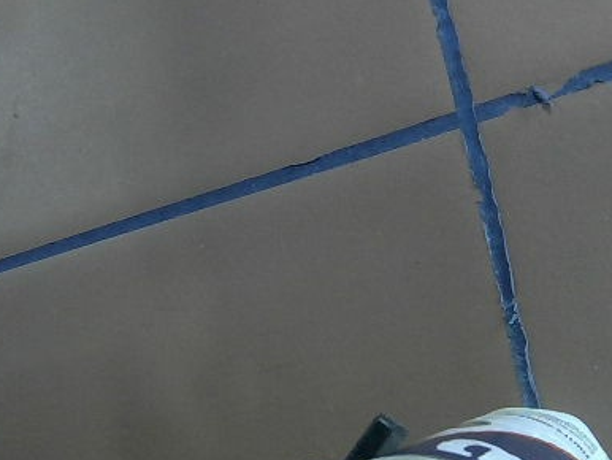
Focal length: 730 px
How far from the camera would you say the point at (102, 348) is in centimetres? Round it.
50
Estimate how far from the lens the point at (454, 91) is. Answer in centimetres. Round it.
42
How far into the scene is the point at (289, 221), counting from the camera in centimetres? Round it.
45
